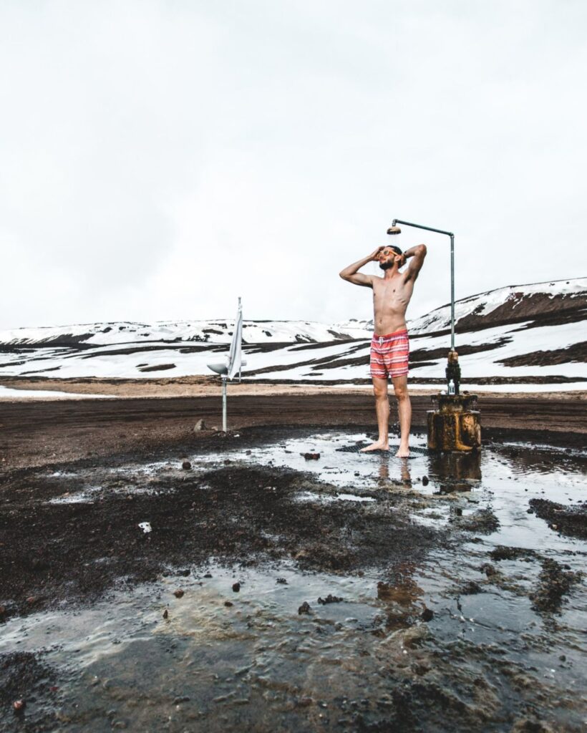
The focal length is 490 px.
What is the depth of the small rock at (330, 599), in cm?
291.6
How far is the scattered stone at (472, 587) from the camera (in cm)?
302.9
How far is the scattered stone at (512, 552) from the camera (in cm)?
360.4
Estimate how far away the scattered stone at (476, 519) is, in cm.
437.1
